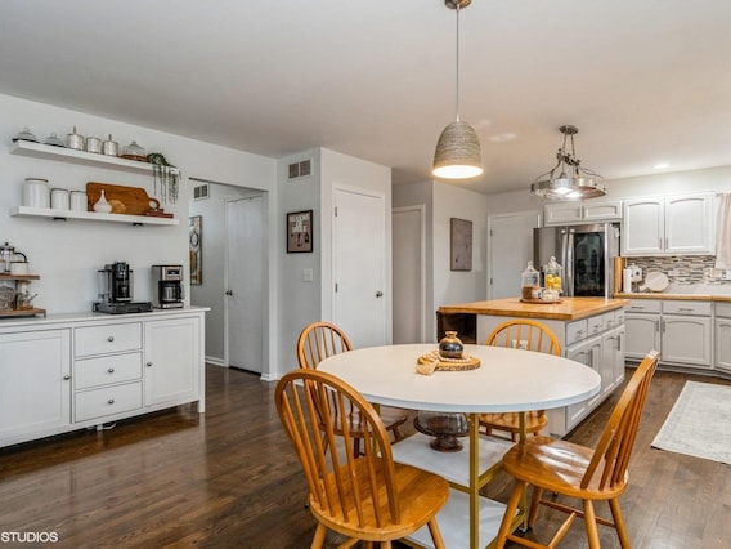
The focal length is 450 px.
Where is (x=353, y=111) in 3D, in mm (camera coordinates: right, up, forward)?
(-92, 1222, 3382)

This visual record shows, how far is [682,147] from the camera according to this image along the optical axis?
4381 millimetres

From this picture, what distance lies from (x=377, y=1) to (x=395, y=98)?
3.70 feet

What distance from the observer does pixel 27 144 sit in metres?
2.93

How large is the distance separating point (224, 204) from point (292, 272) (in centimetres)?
144

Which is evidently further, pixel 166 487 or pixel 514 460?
pixel 166 487

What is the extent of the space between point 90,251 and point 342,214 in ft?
7.34

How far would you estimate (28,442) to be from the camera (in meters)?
2.96

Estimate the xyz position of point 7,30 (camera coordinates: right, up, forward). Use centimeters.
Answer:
(-180, 123, 225)

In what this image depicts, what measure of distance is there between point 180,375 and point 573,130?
3787 millimetres

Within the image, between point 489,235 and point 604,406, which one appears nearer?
point 604,406

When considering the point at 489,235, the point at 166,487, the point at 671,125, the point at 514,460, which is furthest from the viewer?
the point at 489,235

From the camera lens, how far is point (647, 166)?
519cm

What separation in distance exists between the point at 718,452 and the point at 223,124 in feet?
13.8

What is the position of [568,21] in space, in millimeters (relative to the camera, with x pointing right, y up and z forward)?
(978, 1221, 2181)

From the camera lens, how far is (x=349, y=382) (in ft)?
5.55

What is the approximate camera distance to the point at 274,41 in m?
2.37

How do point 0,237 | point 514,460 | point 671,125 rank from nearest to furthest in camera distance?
point 514,460 < point 0,237 < point 671,125

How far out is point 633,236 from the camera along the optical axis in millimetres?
5562

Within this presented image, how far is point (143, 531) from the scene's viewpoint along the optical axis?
1982 millimetres

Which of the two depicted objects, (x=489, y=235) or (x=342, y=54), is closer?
(x=342, y=54)

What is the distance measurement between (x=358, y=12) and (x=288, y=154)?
2582 mm

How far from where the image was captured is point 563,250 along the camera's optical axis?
5.86 m
